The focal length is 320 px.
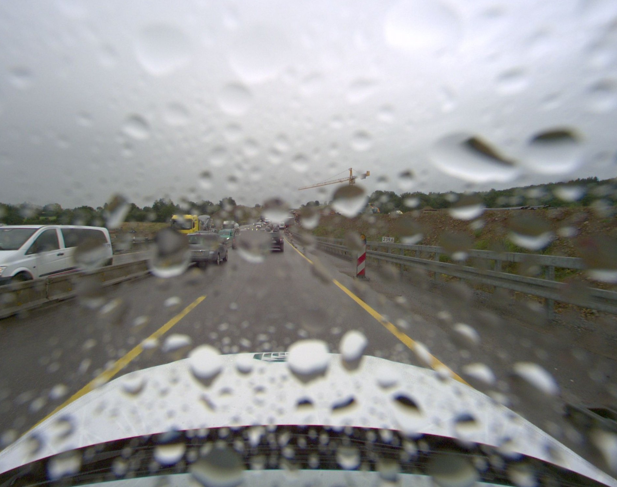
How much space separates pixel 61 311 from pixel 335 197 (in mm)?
8348

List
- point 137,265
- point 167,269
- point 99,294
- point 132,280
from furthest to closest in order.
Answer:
point 167,269, point 137,265, point 132,280, point 99,294

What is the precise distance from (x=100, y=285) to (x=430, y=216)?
27.2m

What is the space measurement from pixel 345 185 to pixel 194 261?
24.5 feet

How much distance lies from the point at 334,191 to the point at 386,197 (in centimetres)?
167

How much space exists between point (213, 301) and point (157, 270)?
285 inches

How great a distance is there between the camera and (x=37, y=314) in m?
5.94

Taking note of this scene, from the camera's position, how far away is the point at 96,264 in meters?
9.96

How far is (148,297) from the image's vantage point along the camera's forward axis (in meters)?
7.53

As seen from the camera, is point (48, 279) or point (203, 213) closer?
point (48, 279)

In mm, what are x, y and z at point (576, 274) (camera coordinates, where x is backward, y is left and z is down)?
(-2805, -2127, 234)

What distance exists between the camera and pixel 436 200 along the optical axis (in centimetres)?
1425

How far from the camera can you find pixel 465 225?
890 inches

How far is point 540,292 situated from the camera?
114 inches

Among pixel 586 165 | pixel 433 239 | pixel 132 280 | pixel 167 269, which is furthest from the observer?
pixel 433 239

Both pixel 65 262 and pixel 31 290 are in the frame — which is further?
pixel 65 262

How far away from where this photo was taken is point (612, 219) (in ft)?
44.6

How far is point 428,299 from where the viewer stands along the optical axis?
7.74 m

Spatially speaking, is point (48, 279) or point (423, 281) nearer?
point (48, 279)

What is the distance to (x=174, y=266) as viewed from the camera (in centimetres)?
1477

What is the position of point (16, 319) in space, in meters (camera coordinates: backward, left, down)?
(-5.45, 5.50, 1.41)

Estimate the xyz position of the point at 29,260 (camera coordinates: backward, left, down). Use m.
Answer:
(-7.11, 6.89, 0.43)

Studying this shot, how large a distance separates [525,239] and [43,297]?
1843cm
